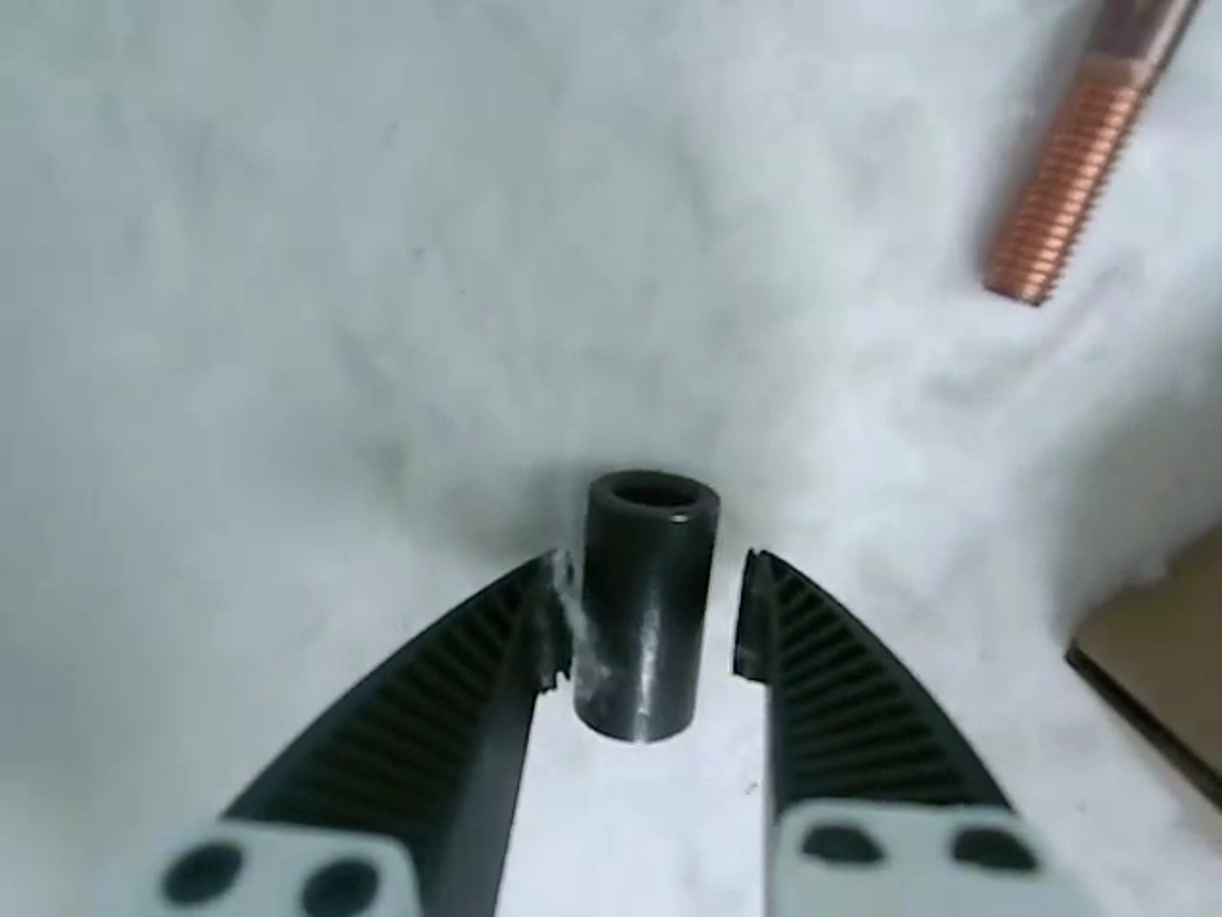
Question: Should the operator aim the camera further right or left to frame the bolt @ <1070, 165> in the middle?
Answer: right

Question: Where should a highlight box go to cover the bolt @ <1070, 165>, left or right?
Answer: right

